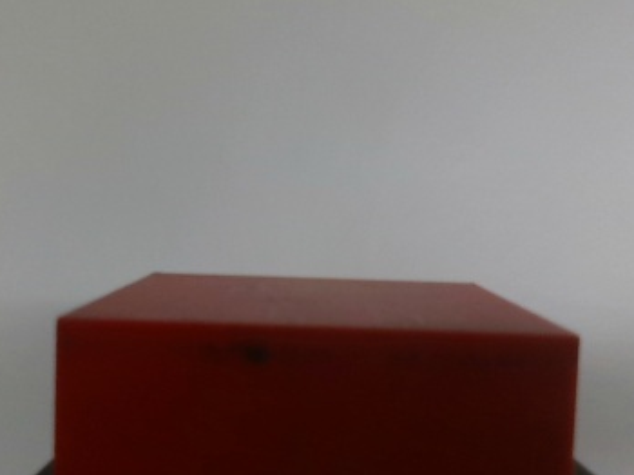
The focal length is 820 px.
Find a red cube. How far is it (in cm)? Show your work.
Position in the image: (316, 426)
Edge pixels: (55, 433), (571, 433)
Span in the image = 571 − 55 = 516 px
Actual span ≈ 5.2 cm
Distance from the camera = focal length × actual span ÷ span in the image = 820 × 5.2 ÷ 516 = 8.3 cm
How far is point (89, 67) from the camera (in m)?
0.178
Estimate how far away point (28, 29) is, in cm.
17.8
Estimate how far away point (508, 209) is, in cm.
17.5
